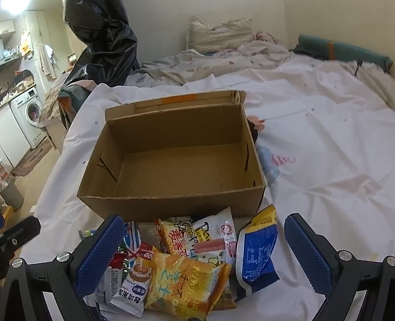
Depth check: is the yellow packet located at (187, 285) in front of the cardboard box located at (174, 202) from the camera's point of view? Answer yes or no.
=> yes
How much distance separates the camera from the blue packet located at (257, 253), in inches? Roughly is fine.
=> 8 in
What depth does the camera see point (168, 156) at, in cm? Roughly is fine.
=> 42 cm
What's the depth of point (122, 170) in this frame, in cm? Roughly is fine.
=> 41 cm
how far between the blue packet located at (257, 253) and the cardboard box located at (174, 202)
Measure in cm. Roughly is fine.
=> 12 cm
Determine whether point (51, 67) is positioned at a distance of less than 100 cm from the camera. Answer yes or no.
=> no
